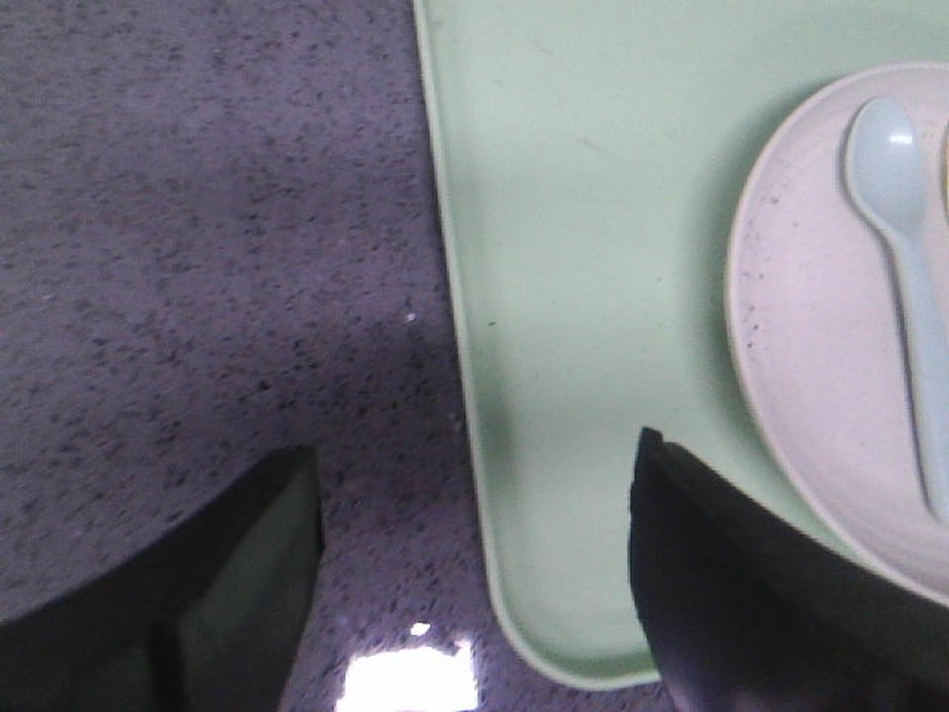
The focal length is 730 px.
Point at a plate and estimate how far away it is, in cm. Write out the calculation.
Pixel: (811, 307)
Edge pixels: (837, 82), (837, 533)
Apparent size = 533 − 82 = 451 px
Actual size ≈ 16.1 cm
Distance = focal length × actual size ÷ apparent size = 730 × 16.1 ÷ 451 = 26.1 cm
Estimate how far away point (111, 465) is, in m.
0.216
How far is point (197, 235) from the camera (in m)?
0.235
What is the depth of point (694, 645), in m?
0.092
